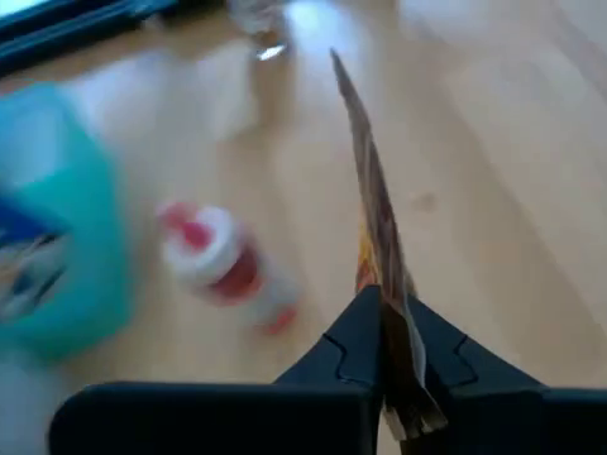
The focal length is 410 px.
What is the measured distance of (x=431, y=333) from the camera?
7.4cm

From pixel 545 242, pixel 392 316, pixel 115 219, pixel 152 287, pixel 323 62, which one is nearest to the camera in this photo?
pixel 392 316

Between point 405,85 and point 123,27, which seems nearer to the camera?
point 405,85

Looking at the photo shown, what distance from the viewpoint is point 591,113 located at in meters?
0.26

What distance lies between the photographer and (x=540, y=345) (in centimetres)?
20.6

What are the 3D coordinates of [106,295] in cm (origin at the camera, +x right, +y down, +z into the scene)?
(-12.0, 4.2, 26.2)

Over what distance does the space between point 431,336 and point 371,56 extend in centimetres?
31.7

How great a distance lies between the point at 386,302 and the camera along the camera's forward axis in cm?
8.8

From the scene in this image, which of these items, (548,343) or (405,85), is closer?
(548,343)

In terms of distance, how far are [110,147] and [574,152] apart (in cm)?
36.0

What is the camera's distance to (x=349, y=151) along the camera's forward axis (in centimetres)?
30.0

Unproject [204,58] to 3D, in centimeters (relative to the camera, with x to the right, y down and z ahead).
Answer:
(-9.2, -15.7, 39.2)

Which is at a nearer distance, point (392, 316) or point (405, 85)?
point (392, 316)

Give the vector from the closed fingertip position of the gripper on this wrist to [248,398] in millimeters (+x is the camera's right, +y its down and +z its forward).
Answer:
(-25, -6, -73)

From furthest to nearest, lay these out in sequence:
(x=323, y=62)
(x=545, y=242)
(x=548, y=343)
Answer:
(x=323, y=62), (x=545, y=242), (x=548, y=343)

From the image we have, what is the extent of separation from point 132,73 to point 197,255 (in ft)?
1.01

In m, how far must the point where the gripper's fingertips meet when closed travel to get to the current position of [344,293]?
0.14

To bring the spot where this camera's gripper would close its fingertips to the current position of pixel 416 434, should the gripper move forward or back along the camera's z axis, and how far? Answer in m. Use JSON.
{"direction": "back", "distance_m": 0.037}

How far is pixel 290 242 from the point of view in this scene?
276 mm

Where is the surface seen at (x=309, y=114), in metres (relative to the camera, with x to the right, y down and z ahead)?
(0.005, -0.090, 0.326)

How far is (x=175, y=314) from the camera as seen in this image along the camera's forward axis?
272 millimetres

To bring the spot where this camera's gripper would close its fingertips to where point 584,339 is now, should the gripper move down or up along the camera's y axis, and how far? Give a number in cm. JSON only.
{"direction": "down", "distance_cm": 3.9}

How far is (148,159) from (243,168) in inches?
3.40

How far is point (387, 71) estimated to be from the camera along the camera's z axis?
32.9 cm

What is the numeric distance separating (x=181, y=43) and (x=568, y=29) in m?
0.34

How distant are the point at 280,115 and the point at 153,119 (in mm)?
116

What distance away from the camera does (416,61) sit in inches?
12.84
